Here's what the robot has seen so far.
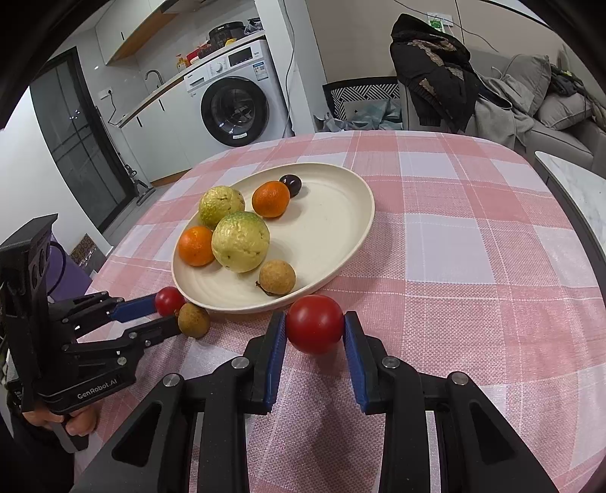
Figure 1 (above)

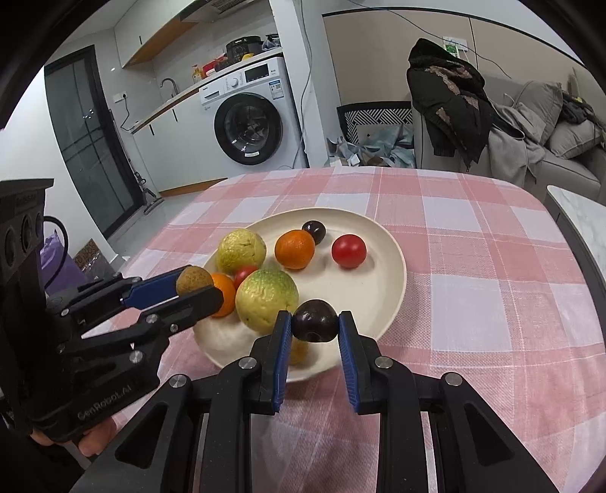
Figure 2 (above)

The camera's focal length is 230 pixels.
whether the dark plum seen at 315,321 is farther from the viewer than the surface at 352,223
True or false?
False

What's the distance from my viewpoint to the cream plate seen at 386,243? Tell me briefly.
20.1 cm from the camera.

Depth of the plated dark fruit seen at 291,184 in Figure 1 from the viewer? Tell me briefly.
23.9 cm or so.

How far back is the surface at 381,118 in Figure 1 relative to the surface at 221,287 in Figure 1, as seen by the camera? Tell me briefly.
154.7 cm, approximately.

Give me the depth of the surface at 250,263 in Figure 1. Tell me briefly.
17.1 cm, roughly.

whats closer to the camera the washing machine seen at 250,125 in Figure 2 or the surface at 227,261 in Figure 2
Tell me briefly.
The surface at 227,261 in Figure 2 is closer.

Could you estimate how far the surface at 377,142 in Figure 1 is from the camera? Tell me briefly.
I'd say 32.0 cm.

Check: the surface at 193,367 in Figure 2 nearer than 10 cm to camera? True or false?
False

